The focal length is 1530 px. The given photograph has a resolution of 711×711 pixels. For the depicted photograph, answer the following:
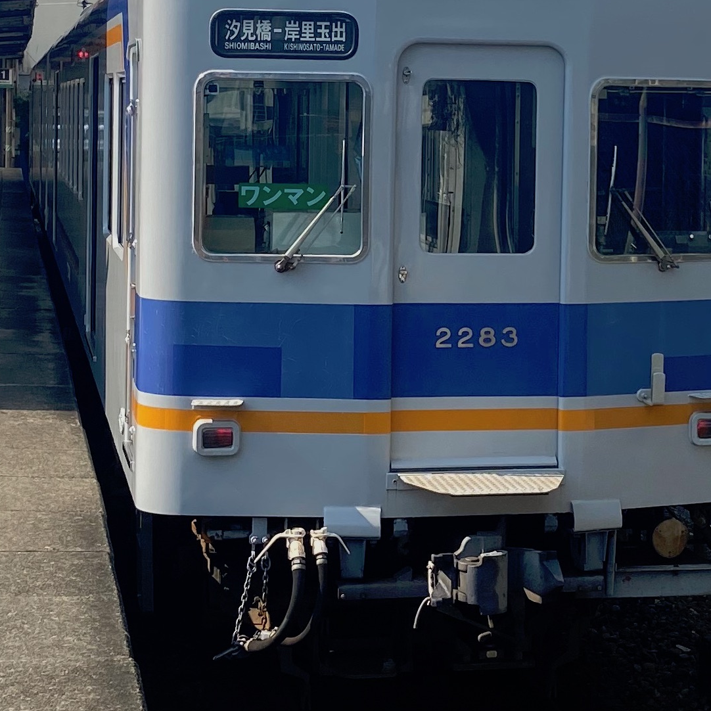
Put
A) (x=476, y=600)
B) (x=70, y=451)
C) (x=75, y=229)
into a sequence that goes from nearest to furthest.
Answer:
(x=476, y=600)
(x=70, y=451)
(x=75, y=229)

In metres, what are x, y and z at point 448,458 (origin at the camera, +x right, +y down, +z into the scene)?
(0.33, 0.37, 5.53)

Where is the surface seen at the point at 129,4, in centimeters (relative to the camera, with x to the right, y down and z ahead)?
(-91, -140, 608)

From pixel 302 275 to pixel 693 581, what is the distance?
192 cm

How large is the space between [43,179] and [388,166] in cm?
1377

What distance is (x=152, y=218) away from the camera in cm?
542

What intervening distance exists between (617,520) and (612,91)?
61.2 inches

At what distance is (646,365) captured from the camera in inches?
221

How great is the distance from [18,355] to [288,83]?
5717 mm

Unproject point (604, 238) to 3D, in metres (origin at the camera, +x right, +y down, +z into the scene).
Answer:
(0.91, -0.42, 5.56)

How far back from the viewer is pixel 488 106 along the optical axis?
5.45 m

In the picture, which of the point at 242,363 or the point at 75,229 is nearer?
the point at 242,363

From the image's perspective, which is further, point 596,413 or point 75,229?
point 75,229

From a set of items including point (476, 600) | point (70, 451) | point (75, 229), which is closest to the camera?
point (476, 600)

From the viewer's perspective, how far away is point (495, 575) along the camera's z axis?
17.5ft

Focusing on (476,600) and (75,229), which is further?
(75,229)

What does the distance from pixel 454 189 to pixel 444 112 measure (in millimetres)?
279

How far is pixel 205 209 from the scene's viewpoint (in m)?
5.40

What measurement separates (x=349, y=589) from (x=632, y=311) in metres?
1.43

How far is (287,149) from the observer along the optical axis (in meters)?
5.39

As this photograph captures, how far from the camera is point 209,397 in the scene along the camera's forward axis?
17.7ft

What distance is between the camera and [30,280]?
15.0 m

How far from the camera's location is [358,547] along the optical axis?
5.49 m
